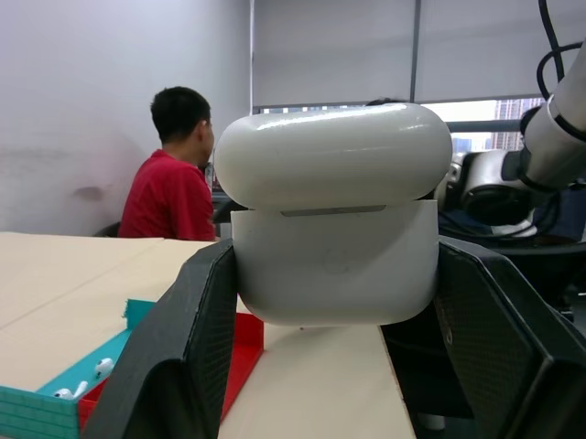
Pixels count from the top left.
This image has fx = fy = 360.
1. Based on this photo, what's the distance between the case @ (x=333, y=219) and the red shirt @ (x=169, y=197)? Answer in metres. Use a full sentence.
Going straight from the case @ (x=333, y=219) to the red shirt @ (x=169, y=197) covers 1.026 m.
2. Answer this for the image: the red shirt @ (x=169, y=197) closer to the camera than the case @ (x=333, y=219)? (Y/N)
N
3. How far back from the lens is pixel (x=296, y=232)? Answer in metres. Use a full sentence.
The distance from the camera to pixel (x=296, y=232) is 0.086 m.
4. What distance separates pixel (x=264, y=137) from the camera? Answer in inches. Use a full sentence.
Pixel (x=264, y=137) sits 3.0 in from the camera.
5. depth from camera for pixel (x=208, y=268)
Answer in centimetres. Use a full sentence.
Pixel (x=208, y=268) has a depth from the camera of 8.1 cm.
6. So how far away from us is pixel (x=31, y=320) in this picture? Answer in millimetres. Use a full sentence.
The depth of pixel (x=31, y=320) is 421 mm.
